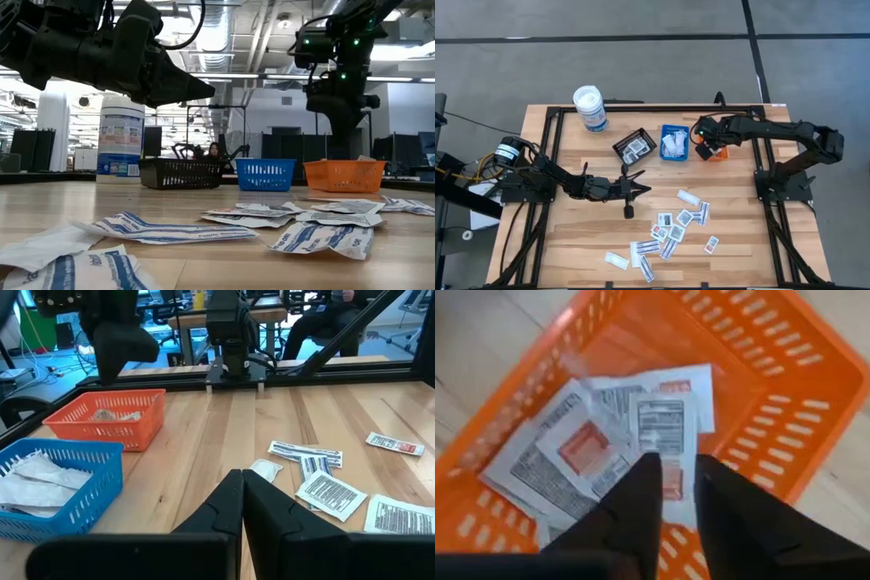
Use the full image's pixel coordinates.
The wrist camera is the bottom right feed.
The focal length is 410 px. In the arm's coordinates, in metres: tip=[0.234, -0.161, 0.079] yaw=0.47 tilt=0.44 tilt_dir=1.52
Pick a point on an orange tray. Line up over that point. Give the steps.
Orange tray: pixel (764, 361)
Where the gripper would land: (620, 438)
Offset right in the picture ≈ 0.070 m
Offset up in the picture ≈ 0.038 m
Picture right, in the arm's axes = (cos(yaw), sin(yaw)) = (cos(0.47), sin(0.47)) = (0.892, 0.453)
Picture up, in the arm's axes = (-sin(yaw), cos(yaw)) = (-0.453, 0.892)
Move = offset right × picture right + offset up × picture up = 0.070 × (0.892, 0.453) + 0.038 × (-0.453, 0.892) = (0.045, 0.066) m
Goal = tip + move = (0.234, -0.161) + (0.045, 0.066) = (0.279, -0.095) m
Distance to move = √(0.045² + 0.066²) = 0.080 m
Lined up before the move (within 0.02 m)? 0.080 ≥ 0.02, so no
